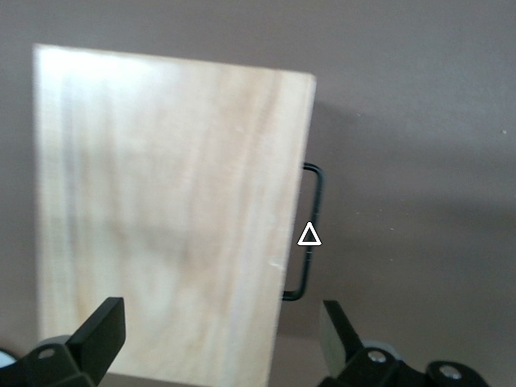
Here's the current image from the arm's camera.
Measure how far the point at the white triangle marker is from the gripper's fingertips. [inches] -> 15
